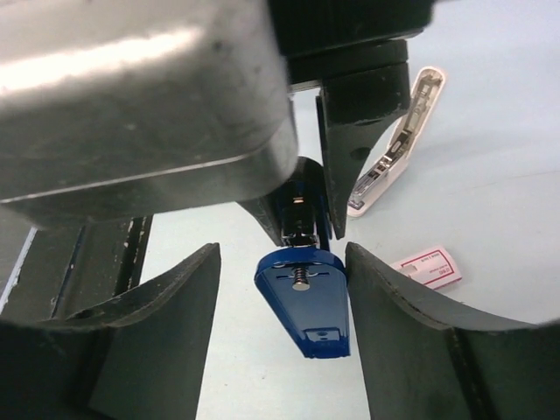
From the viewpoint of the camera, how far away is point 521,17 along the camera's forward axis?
0.57 meters

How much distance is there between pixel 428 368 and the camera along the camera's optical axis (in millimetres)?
63

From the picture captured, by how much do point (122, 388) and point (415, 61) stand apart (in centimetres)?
58.0

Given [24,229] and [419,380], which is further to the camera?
[24,229]

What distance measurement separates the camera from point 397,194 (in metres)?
0.39

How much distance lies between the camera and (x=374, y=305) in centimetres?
10.0

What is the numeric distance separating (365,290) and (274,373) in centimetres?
22.4

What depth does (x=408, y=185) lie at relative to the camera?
15.67 inches

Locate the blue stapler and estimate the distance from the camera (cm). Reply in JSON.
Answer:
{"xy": [305, 302], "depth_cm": 16.6}

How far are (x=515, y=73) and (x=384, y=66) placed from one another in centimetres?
53.3

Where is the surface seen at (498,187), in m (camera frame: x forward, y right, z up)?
(0.385, 0.243, 0.027)

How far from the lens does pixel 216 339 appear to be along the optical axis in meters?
0.32

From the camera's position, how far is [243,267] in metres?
0.36

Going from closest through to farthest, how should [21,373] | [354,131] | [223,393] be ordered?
[21,373], [354,131], [223,393]

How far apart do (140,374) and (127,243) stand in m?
0.36

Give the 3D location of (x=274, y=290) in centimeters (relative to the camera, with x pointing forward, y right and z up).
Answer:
(15.5, -0.4, -3.5)

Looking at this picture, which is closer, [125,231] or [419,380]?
[419,380]

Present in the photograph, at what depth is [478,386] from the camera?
0.175 feet
